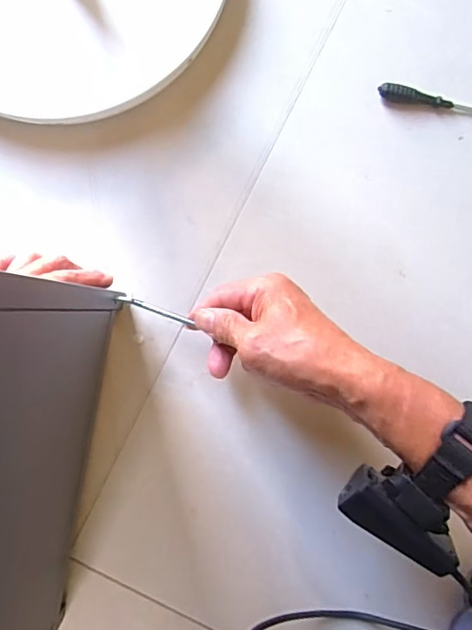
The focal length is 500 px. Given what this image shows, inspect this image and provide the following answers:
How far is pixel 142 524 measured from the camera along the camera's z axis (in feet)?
1.40

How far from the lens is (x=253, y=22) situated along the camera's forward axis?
16.83 inches

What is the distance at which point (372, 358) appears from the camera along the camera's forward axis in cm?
32.0

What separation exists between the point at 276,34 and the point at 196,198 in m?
0.16

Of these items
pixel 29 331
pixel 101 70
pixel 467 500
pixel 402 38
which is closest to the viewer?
pixel 467 500

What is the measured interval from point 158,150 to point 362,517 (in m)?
0.32

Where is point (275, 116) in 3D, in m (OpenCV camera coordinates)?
(0.035, -0.173, 0.430)

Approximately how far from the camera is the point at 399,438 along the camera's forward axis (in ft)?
1.01

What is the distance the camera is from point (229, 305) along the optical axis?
1.211 feet

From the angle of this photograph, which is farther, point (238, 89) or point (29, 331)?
point (238, 89)

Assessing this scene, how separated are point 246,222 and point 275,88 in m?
0.12

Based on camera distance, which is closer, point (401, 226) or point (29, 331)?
point (29, 331)

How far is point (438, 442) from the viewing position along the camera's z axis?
0.969 ft

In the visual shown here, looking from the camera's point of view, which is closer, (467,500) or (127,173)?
(467,500)

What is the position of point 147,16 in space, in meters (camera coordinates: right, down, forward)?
(-0.072, -0.242, 0.395)

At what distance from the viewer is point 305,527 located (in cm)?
43.1

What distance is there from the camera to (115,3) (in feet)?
1.28

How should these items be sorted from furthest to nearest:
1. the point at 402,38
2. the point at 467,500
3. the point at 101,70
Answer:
the point at 402,38, the point at 101,70, the point at 467,500

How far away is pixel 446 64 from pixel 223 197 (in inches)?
9.07

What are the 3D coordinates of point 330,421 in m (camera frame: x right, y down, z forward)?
(0.078, 0.088, 0.420)

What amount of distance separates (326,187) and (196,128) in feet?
0.41

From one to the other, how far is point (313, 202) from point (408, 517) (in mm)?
253

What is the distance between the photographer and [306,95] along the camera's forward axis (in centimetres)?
42.9
